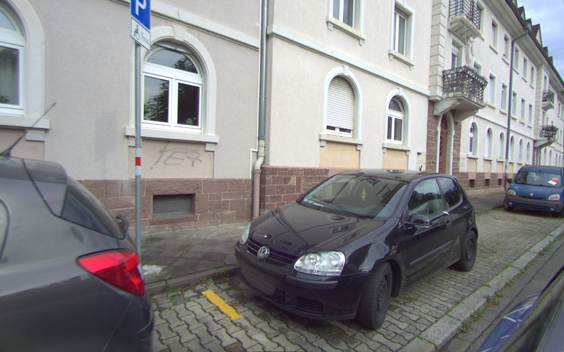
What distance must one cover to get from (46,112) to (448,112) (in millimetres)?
13953

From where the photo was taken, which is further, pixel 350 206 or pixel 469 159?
pixel 469 159

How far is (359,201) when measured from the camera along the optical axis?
472 cm

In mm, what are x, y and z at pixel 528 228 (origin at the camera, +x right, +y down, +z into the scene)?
(6662, 1425, 7769)

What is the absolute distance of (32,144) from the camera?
4.17 metres

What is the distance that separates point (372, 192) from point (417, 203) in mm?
755

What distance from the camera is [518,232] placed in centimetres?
725

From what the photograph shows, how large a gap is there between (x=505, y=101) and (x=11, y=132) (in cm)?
2392

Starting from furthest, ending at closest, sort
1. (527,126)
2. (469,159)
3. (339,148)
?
(527,126), (469,159), (339,148)

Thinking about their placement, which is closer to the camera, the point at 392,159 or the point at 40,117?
the point at 40,117

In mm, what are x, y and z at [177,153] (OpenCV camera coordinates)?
(-1909, -344, 5516)

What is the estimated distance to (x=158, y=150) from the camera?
17.4 ft

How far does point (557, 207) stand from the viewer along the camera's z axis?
32.3 ft

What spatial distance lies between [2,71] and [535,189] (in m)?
14.5

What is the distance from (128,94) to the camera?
16.1 feet

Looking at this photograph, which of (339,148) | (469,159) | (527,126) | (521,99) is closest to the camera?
(339,148)

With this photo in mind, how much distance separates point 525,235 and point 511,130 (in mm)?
15843

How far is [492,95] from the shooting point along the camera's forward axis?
1701cm

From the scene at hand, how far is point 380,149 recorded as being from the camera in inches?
372

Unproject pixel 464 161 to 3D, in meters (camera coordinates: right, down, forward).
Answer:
(9.11, -0.51, 14.23)

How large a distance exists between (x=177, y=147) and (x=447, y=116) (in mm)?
12272

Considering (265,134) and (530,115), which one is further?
(530,115)

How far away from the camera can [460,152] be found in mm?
13758
